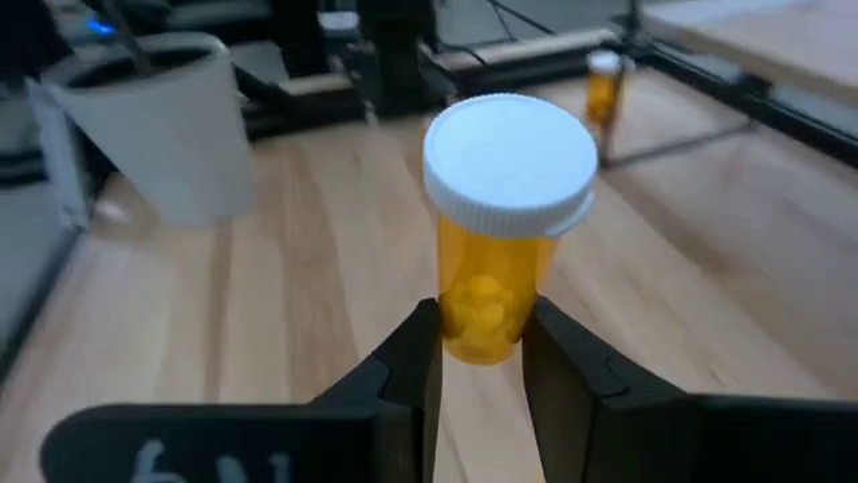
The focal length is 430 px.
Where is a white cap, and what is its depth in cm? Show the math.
Pixel: (507, 201)
Endpoints: (424, 165), (595, 165)
Span in pixels = 595 - 424 = 171 px
Actual span ≈ 2.5 cm
Depth = focal length · actual span / span in pixels = 430 · 2.5 / 171 = 6.3 cm
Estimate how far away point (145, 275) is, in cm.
37.1
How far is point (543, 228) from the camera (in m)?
0.06
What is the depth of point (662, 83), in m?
0.59
